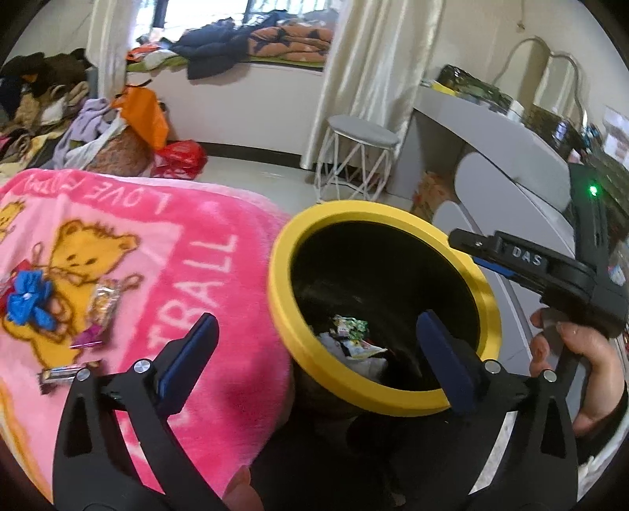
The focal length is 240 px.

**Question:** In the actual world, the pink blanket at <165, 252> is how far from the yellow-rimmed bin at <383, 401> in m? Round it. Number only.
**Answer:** 0.25

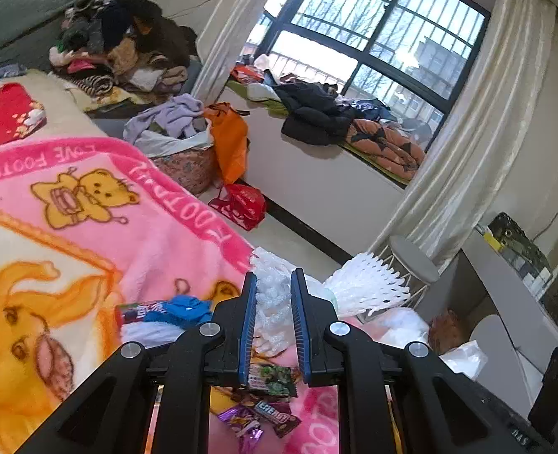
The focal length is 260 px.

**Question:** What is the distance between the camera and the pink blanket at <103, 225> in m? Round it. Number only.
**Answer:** 0.36

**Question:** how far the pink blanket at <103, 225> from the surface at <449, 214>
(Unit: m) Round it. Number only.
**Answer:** 1.52

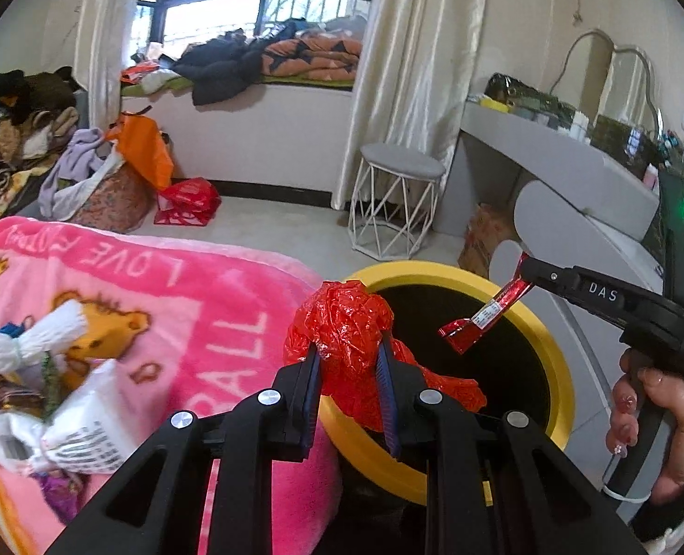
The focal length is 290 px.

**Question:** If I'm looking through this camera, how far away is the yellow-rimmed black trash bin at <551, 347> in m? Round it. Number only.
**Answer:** 0.25

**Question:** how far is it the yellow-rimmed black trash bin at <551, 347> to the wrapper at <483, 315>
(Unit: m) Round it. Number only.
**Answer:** 0.13

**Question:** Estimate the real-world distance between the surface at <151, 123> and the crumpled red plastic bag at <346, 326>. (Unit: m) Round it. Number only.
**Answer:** 1.51

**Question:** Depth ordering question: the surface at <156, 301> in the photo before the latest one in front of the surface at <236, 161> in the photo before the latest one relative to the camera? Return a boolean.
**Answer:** True

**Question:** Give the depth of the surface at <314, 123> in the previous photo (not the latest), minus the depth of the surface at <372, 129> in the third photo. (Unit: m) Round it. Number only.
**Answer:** 0.31

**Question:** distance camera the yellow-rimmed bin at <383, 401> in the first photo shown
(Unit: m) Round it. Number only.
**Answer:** 0.14

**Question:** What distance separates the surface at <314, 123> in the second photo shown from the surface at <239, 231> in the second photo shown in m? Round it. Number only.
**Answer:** 0.77

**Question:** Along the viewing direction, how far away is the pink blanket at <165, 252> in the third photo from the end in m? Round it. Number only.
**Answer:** 0.23

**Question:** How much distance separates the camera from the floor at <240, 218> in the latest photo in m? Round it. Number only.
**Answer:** 1.36

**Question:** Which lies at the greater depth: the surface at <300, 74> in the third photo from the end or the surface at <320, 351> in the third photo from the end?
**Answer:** surface at <300, 74> in the third photo from the end

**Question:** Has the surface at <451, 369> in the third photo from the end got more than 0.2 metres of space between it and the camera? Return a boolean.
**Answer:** False

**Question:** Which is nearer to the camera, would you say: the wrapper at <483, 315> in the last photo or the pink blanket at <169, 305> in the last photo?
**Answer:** wrapper

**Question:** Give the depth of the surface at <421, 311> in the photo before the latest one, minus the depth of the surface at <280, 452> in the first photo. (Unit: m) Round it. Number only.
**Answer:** 1.33

